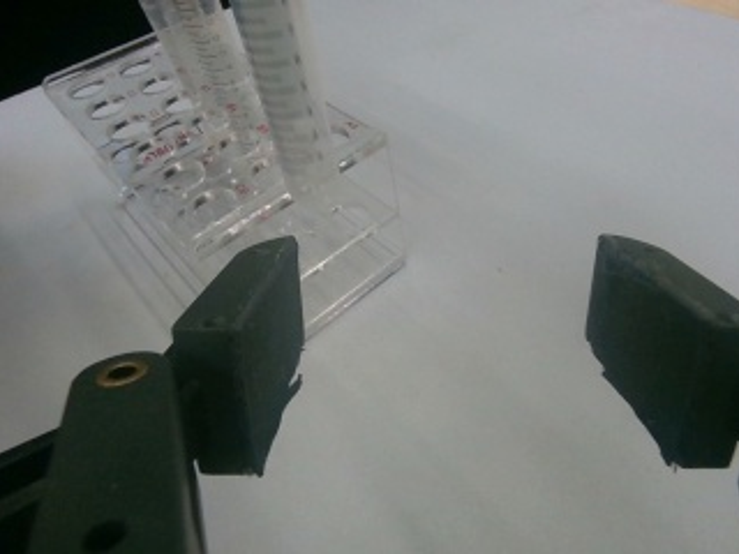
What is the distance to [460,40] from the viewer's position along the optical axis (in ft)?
1.185

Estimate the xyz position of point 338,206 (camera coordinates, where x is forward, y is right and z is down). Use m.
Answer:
(0.219, -0.013, -0.030)

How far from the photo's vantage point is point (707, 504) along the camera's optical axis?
0.151 metres

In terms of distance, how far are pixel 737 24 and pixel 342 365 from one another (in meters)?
0.358

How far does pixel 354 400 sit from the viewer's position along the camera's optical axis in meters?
0.195

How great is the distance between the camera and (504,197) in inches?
9.95

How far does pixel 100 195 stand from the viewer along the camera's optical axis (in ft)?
0.989

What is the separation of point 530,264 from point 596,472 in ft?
0.306

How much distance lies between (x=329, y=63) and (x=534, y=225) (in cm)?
21.2

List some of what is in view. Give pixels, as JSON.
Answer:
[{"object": "clear acrylic rack", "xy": [266, 197]}]

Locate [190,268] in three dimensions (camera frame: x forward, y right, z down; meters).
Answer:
(0.250, -0.086, -0.004)

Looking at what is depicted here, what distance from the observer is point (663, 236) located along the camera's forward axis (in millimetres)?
220

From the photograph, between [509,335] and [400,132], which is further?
[400,132]

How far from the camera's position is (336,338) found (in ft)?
0.704

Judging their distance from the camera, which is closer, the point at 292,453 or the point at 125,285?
the point at 292,453

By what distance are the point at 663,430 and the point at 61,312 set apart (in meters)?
0.258

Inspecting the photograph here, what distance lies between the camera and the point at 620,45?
0.328m
